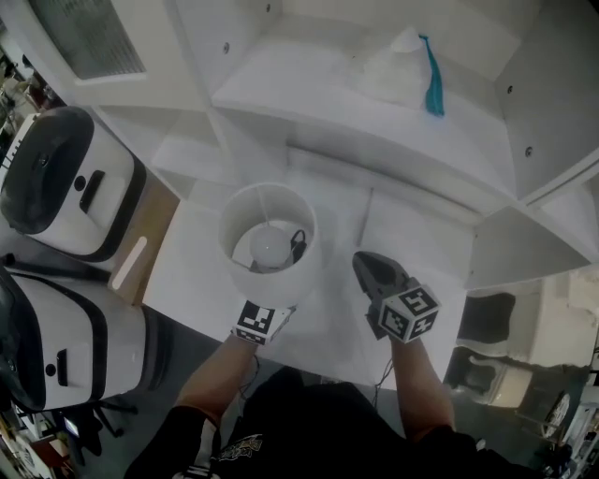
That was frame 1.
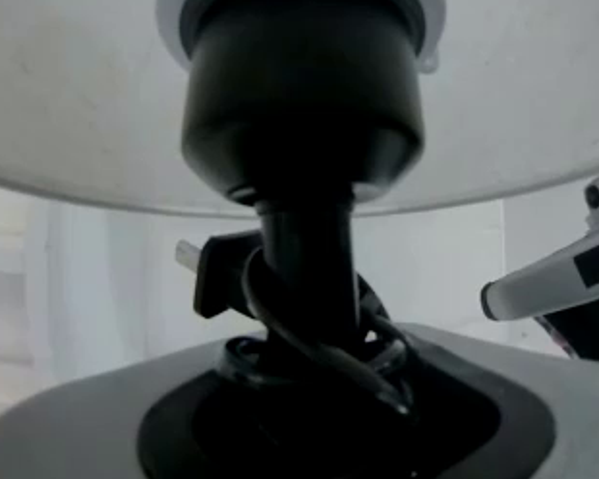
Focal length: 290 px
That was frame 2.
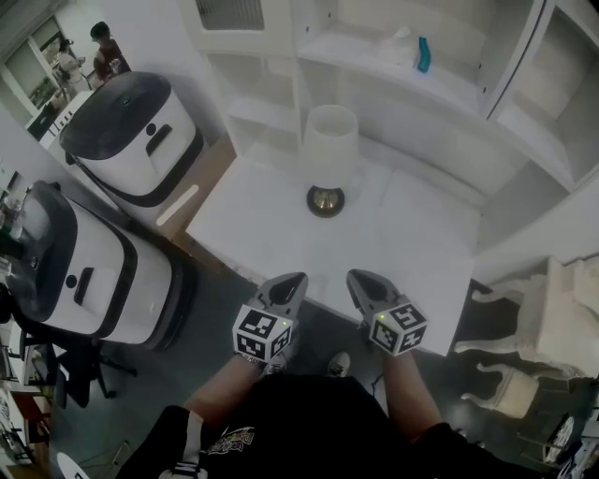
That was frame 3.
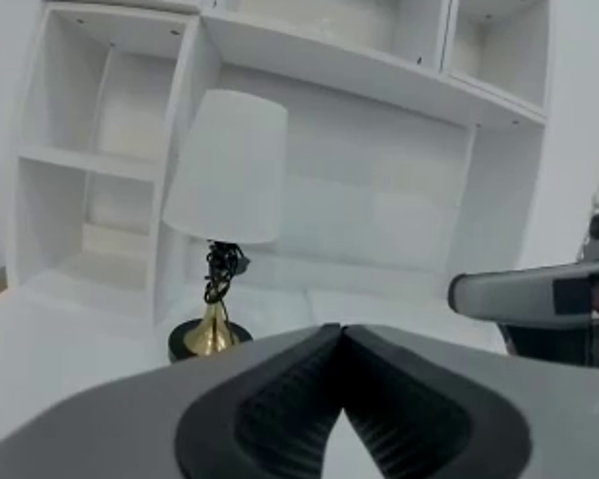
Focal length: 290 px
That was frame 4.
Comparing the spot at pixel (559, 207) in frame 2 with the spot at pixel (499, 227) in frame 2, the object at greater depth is the spot at pixel (499, 227) in frame 2.
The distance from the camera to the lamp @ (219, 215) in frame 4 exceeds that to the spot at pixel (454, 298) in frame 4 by 17.1 centimetres.
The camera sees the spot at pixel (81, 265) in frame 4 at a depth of 60.0 centimetres.
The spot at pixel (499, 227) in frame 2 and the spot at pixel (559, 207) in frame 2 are 14.2 centimetres apart.
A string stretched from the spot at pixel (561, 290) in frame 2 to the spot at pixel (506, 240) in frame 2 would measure 54.3 centimetres.
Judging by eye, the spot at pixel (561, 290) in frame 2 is 12.2 centimetres from the camera.
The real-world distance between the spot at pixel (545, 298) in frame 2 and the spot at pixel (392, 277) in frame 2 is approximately 36.1 centimetres.
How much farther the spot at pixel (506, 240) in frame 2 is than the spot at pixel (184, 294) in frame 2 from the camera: 15.5 centimetres.
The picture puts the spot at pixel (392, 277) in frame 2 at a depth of 48.7 centimetres.
